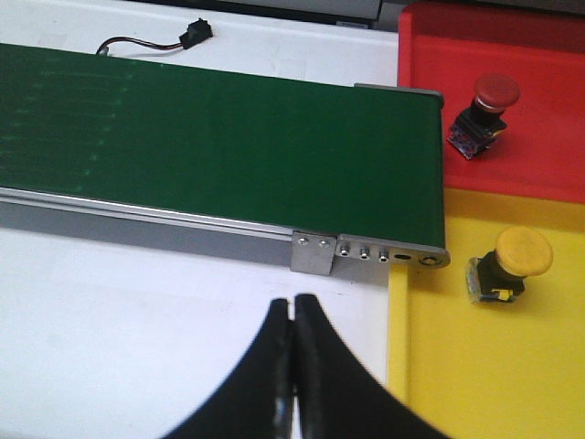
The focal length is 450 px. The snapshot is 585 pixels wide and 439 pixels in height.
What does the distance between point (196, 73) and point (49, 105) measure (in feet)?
0.41

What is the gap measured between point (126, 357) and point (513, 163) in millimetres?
389

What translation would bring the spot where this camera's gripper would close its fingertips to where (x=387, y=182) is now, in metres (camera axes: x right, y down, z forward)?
(0.070, -0.053, 0.230)

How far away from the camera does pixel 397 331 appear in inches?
12.97

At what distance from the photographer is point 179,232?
40.6 cm

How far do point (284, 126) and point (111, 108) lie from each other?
0.15 m

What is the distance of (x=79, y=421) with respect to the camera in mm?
323

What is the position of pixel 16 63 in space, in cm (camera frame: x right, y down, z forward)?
(-25.3, -13.3, 41.0)

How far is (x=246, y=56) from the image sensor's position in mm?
523

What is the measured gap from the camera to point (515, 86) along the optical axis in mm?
387

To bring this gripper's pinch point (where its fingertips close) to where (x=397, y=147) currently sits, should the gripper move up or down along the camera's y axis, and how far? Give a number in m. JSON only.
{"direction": "up", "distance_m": 0.082}

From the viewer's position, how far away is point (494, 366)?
340 mm

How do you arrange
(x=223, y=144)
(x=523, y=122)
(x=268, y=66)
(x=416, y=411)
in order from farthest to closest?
(x=268, y=66), (x=523, y=122), (x=223, y=144), (x=416, y=411)

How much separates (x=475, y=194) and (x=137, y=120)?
0.970ft

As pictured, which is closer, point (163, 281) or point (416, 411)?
point (416, 411)

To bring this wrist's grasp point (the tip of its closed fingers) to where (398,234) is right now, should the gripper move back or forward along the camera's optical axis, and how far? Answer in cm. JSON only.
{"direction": "forward", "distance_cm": 20.6}

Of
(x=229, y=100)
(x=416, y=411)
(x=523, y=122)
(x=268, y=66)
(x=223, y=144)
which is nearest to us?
(x=416, y=411)

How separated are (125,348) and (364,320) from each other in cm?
18.9

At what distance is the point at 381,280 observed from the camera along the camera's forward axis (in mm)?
382

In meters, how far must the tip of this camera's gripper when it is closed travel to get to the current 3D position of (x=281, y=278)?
0.27

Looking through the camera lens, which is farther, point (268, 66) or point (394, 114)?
point (268, 66)

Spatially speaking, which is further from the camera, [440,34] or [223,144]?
[440,34]

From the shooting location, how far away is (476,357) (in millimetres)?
344

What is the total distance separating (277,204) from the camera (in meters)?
0.34

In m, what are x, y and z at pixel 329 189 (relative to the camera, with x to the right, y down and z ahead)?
(0.026, -0.016, 0.343)

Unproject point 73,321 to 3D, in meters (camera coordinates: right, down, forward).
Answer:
(-0.178, 0.089, 0.361)

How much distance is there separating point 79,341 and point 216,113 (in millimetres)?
212
